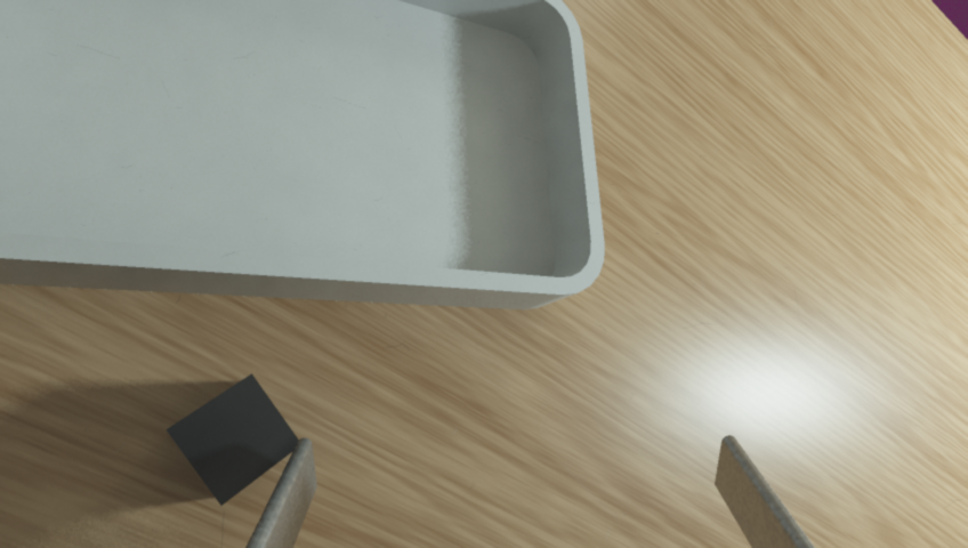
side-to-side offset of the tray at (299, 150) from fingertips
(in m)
left by 0.066 meters

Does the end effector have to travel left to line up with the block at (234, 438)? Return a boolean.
true

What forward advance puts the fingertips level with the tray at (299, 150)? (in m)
0.067 meters

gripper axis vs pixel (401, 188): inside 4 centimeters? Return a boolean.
false

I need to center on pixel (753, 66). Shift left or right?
right

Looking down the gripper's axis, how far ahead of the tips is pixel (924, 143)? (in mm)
269 millimeters

